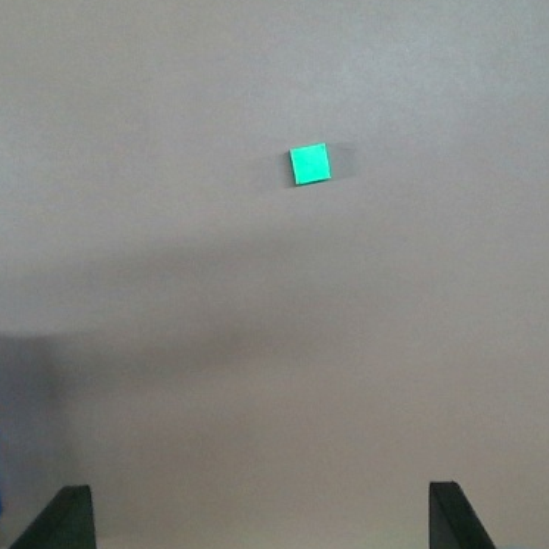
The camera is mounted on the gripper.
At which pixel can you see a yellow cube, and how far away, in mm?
I can't spot any yellow cube.
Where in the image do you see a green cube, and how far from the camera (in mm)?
(311, 162), 571 mm
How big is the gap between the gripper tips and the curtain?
The camera can't see the curtain from here.
